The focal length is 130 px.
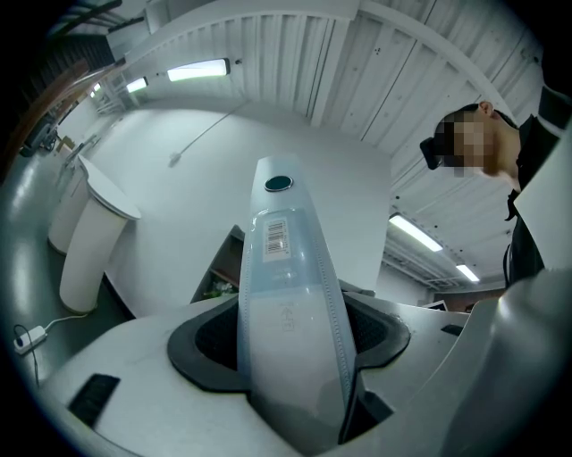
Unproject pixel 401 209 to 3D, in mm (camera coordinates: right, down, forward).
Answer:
(1847, -312, 1817)

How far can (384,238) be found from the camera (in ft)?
3.02

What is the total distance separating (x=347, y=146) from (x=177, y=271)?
182.9 centimetres

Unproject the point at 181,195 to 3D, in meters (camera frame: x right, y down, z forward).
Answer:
(-0.831, -0.261, 0.879)

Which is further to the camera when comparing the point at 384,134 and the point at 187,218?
the point at 384,134

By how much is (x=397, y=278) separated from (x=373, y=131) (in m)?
3.94

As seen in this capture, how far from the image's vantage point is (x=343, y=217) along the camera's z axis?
94.1 cm

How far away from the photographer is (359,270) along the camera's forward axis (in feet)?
2.70

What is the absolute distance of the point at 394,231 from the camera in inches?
86.66

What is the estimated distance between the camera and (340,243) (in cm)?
87.2

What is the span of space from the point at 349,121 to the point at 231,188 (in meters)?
1.44

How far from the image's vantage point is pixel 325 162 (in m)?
1.10

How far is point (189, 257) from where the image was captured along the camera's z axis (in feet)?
2.44

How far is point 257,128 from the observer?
3.933 feet

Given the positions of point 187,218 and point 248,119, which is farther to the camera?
point 248,119

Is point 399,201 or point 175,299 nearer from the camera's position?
point 175,299

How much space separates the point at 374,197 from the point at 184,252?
1.51 meters
